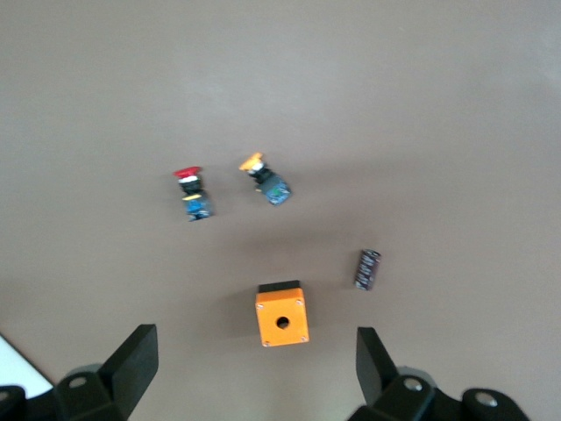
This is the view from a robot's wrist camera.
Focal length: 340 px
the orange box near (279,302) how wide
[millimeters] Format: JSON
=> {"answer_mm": 76}
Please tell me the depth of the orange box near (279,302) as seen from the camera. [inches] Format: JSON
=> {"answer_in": 20.5}
